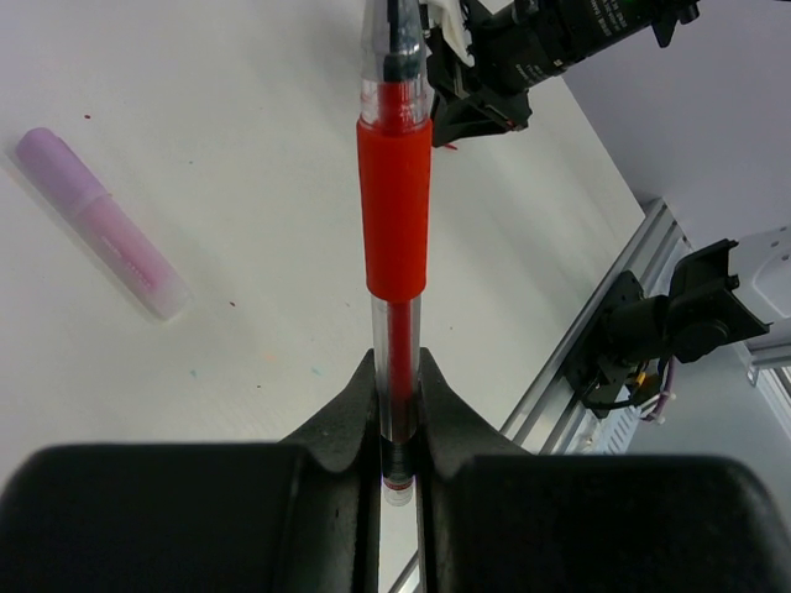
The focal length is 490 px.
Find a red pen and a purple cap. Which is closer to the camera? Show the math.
Red pen: pixel (393, 126), depth ≈ 6.3 cm
Purple cap: pixel (69, 185), depth ≈ 25.4 cm
Depths: 6.3 < 25.4
Closer to the camera: red pen
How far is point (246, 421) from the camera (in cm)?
28.7
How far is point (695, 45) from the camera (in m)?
0.600
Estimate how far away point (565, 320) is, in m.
0.501
